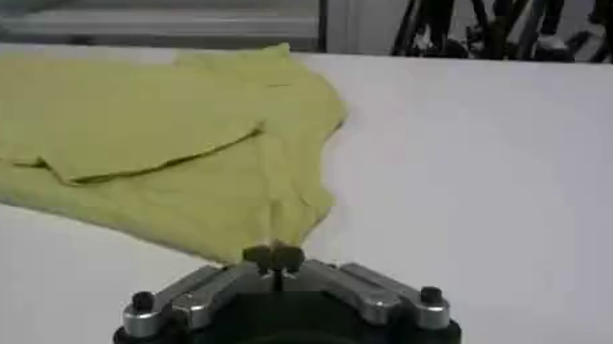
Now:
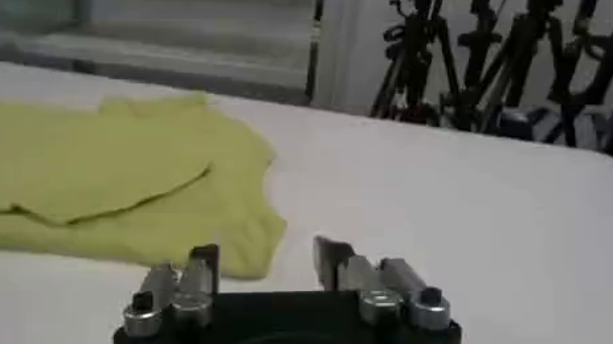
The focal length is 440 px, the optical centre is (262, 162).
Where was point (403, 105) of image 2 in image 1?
[426, 44]
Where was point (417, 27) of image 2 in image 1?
out of view
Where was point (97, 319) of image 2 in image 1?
[85, 340]
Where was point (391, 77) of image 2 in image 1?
[410, 15]
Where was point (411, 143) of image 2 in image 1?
[451, 80]
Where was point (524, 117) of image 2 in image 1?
[564, 44]
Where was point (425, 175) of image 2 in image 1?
[477, 114]
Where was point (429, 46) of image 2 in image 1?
out of view
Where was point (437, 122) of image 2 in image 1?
[466, 60]
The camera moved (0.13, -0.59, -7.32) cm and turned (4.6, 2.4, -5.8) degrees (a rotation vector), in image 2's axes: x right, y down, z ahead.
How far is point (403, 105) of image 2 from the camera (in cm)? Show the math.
Match in image 1: (426, 44)
Lens distortion: small
Corrected for the turn = (426, 44) rotated by (-4.6, -2.4, 5.8) degrees = (412, 98)
Shift in x = 412 - 403 = 9 px, too small to triangulate
Depth ≈ 109.1 cm
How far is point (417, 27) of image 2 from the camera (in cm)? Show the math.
Match in image 1: out of view, so can't triangulate
Depth ≈ 110.2 cm
